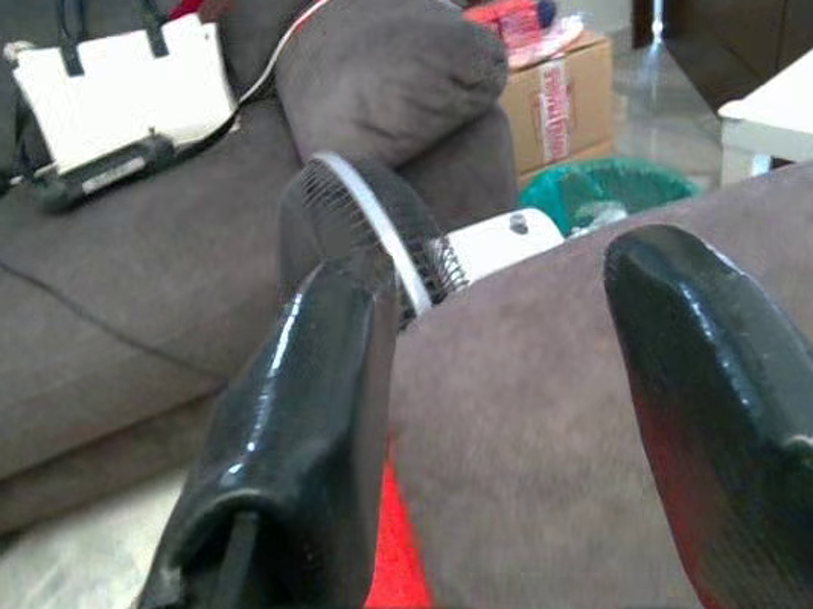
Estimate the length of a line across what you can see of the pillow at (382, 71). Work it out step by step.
Actual span ≈ 24.4 cm
Endpoints: (292, 128), (465, 20)
Span in the image = √((465 - 292)² + (128 - 20)²) = 204 px
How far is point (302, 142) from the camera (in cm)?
73.1
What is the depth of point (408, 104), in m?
0.663
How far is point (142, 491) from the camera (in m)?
0.991
